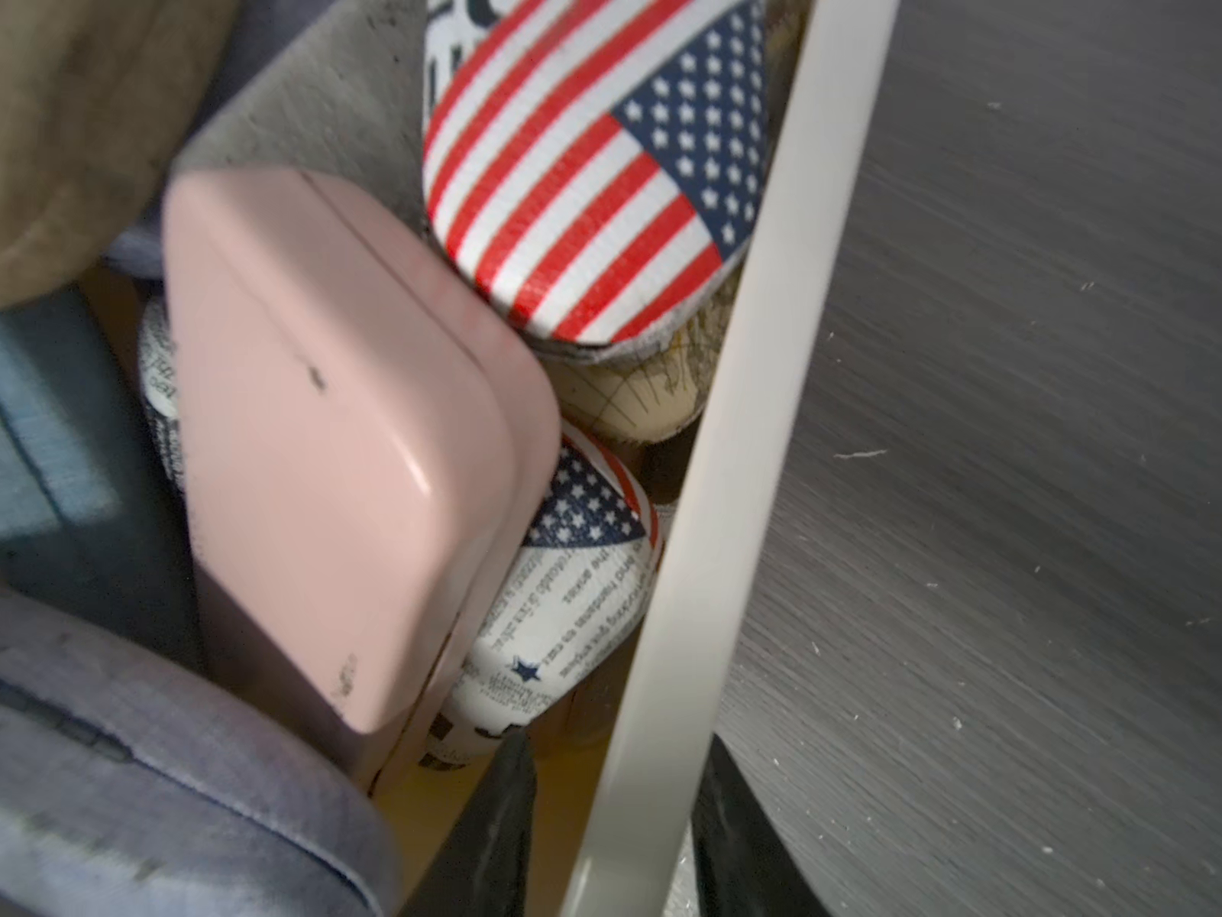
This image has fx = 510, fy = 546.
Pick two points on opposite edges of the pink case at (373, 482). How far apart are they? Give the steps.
True size ≈ 10.1 cm
Opposite edges: (345, 184), (399, 753)
Size in pixels = √((399 − 345)² + (753 − 184)²) = 572 px
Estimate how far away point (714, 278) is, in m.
0.08
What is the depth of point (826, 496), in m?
0.24
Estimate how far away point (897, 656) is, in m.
0.22
